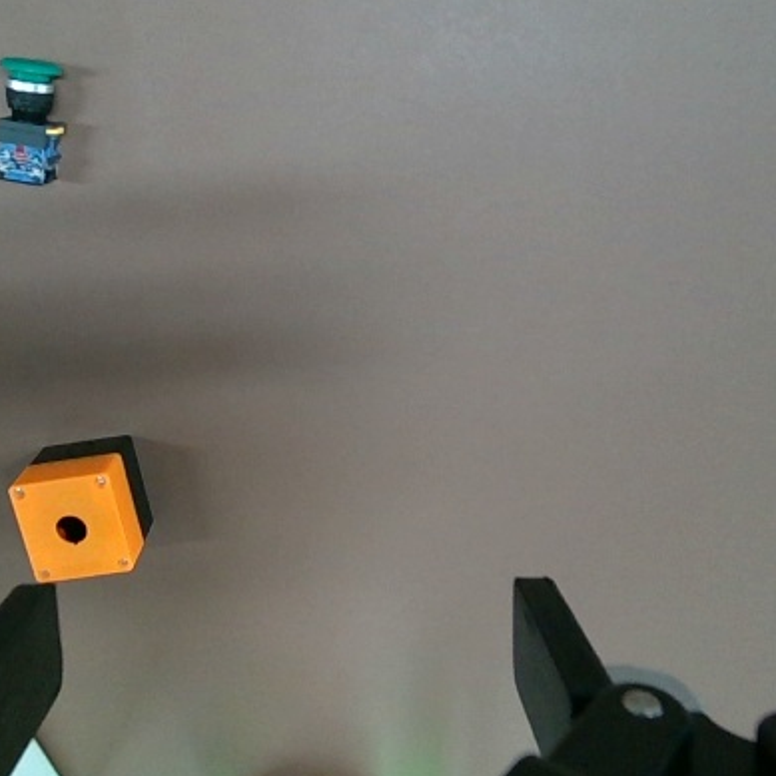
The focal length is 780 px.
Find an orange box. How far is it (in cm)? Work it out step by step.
Location: (82, 509)
Edge pixels: (70, 443), (92, 575)
Size in the image = sqrt((92 - 70)^2 + (575 - 443)^2) = 134 px
True size ≈ 9.7 cm
Distance = focal length * true size / size in the image = 780 * 9.7 / 134 = 56.5 cm
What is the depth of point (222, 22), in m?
0.50
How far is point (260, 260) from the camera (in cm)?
54.8
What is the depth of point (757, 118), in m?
0.52
